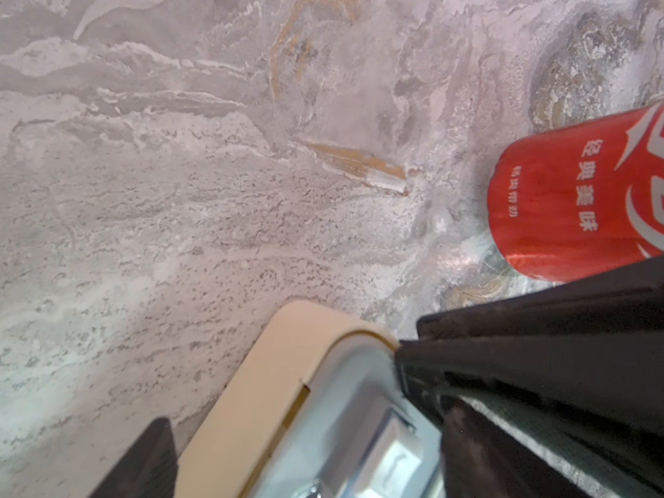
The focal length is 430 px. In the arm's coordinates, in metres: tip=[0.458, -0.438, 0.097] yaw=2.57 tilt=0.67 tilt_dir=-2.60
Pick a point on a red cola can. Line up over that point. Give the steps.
Red cola can: at (609, 191)
Spot straight below the gripper: (282, 398)
Gap right in the picture ≈ 0.110 m
Gap up in the picture ≈ 0.055 m
Picture right, in the arm's axes = (cos(yaw), sin(yaw)) = (cos(2.57), sin(2.57)) = (-0.841, 0.541)
Picture up, in the arm's axes = (-sin(yaw), cos(yaw)) = (-0.541, -0.841)
Move = gap right · picture right + gap up · picture up = 0.110 · (-0.841, 0.541) + 0.055 · (-0.541, -0.841) = (-0.122, 0.013) m
Goal = tip + move = (0.458, -0.438) + (-0.122, 0.013) = (0.336, -0.425) m
Length of the move = √((-0.122)² + 0.013²) = 0.123 m
Already lined up (within 0.02 m)? 0.123 ≥ 0.02, so no
